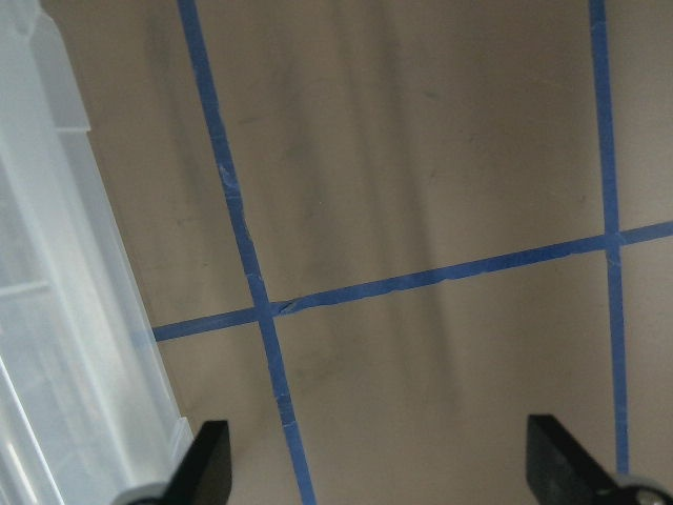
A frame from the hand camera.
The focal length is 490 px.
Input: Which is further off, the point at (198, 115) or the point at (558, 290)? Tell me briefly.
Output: The point at (558, 290), I'd say.
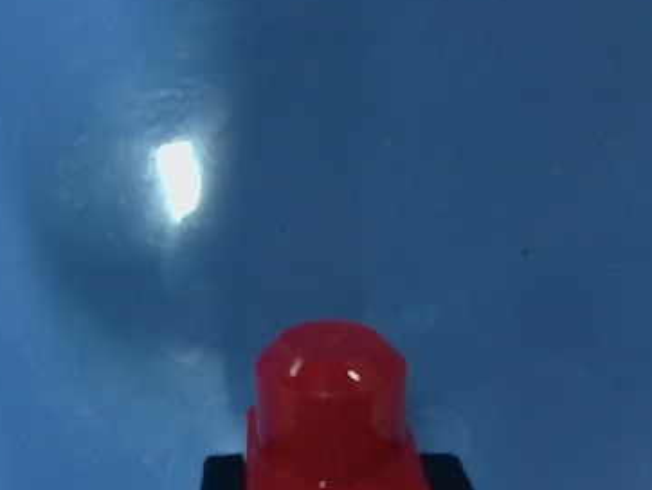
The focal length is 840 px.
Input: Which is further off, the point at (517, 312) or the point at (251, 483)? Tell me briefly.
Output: The point at (517, 312), I'd say.
